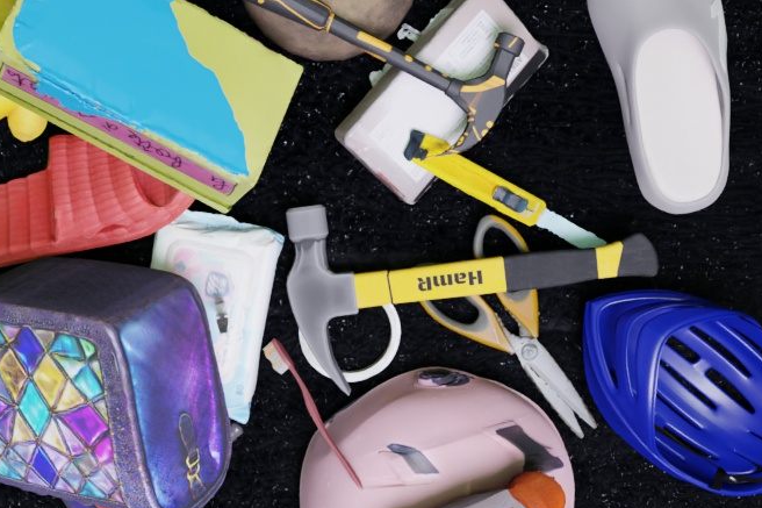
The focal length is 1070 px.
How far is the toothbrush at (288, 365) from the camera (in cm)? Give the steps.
Opposite edges: (266, 345), (361, 483)
Actual size parallel to the image plane ≈ 14.5 cm
Size in the image = √((361 - 266)² + (483 - 345)²) = 168 px
Depth = focal length × actual size / size in the image = 1070 × 14.5 / 168 = 92.4 cm
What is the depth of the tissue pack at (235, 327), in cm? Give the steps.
Opposite edges: (270, 229), (232, 421)
Actual size parallel to the image plane ≈ 17.3 cm
Size in the image = √((270 - 232)² + (421 - 229)²) = 196 px
Depth = focal length × actual size / size in the image = 1070 × 17.3 / 196 = 94.4 cm
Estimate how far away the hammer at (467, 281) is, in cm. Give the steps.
Opposite edges: (291, 241), (656, 274)
Actual size parallel to the image plane ≈ 32.3 cm
Size in the image = √((656 - 291)² + (274 - 241)²) = 366 px
Depth = focal length × actual size / size in the image = 1070 × 32.3 / 366 = 94.4 cm
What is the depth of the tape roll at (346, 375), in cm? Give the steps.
Opposite edges: (304, 355), (401, 326)
Actual size parallel to the image plane ≈ 9.3 cm
Size in the image = √((401 - 304)² + (355 - 326)²) = 101 px
Depth = focal length × actual size / size in the image = 1070 × 9.3 / 101 = 98.5 cm
